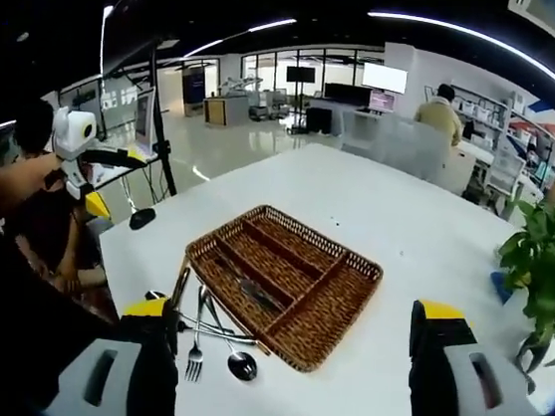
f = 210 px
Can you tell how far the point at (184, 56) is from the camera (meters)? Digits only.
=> 4.98
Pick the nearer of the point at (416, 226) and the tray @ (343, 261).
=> tray @ (343, 261)
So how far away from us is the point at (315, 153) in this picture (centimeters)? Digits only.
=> 106
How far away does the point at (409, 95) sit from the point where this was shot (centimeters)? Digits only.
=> 369
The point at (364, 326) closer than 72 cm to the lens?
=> Yes
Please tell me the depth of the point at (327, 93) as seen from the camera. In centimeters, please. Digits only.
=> 448
